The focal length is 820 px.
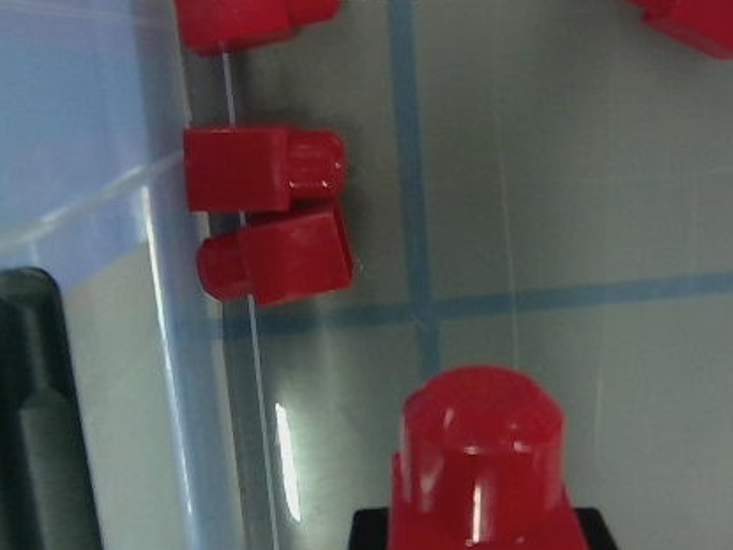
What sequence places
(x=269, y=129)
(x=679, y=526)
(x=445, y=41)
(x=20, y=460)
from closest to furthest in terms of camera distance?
(x=20, y=460) < (x=269, y=129) < (x=445, y=41) < (x=679, y=526)

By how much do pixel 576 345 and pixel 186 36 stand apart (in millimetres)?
207

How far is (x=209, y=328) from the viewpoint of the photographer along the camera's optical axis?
34.7cm

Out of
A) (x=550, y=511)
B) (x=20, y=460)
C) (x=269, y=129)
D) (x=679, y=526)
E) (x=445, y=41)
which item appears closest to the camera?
(x=550, y=511)

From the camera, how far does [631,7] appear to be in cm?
32.6

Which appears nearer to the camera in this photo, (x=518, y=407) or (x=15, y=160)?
(x=518, y=407)

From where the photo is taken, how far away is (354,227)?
34.6 cm

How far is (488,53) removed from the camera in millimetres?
330

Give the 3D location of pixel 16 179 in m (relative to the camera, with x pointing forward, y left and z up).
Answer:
(0.197, 0.082, 0.022)

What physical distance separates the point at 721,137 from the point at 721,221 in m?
0.04

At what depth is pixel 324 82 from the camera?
0.33 m

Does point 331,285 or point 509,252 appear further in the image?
point 509,252

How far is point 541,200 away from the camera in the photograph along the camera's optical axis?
34.5 centimetres

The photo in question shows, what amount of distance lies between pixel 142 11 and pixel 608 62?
0.18 meters

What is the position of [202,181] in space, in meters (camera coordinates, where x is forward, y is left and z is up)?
(0.302, 0.060, 0.034)

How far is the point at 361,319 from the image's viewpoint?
1.167 feet

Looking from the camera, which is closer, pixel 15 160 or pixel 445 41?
pixel 15 160

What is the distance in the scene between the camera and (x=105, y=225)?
24.3cm

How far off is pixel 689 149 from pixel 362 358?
0.17 meters

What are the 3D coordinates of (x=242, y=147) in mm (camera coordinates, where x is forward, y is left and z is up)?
(299, 45, 46)

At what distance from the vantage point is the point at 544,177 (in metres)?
0.34

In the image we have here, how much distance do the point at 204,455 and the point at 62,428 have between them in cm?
15.3

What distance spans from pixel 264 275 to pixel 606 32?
0.556 feet
